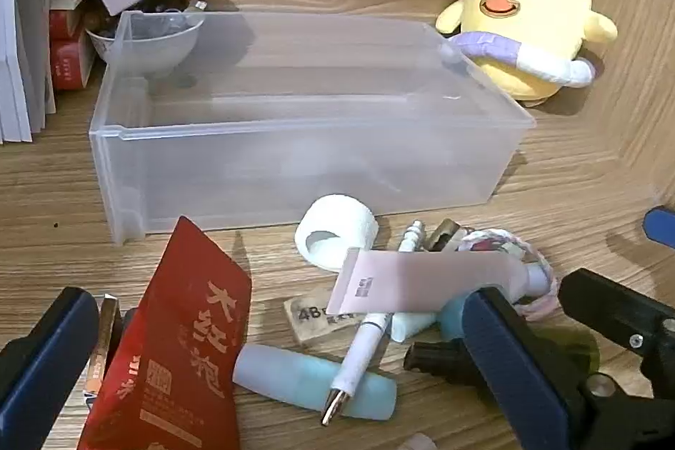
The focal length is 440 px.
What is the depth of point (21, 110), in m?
0.271
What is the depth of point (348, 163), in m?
0.232
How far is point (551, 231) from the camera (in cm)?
27.1
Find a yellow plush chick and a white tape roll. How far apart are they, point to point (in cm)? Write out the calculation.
Yellow plush chick: at (525, 19), depth ≈ 35.1 cm
White tape roll: at (335, 225), depth ≈ 21.6 cm
Gap across the image ≈ 26.4 cm
Depth gap = 35.1 − 21.6 = 13.5 cm
Total distance = √(gap across the image² + depth gap²) = √(26.4² + 13.5²) = 29.7 cm
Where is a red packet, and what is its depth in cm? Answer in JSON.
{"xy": [160, 441], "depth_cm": 11.0}
